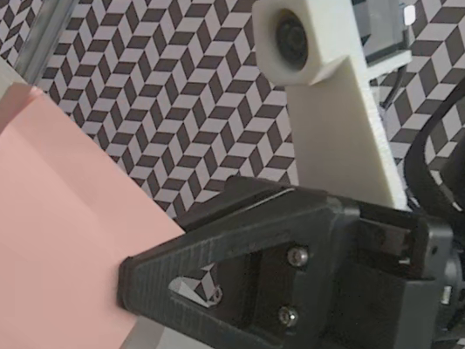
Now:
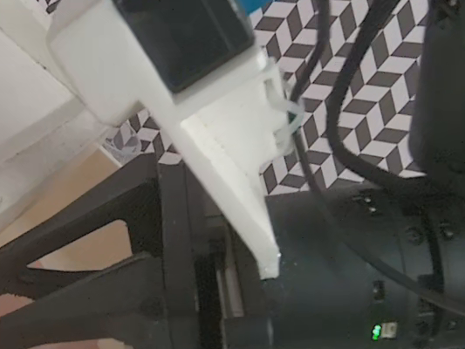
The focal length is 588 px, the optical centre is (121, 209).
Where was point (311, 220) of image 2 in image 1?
moved
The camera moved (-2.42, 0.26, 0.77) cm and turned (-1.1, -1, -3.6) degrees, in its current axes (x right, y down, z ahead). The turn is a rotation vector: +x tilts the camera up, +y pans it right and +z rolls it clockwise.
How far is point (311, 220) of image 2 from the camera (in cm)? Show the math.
In image 1: it moved, so can't triangulate
Estimated depth: about 19.2 cm
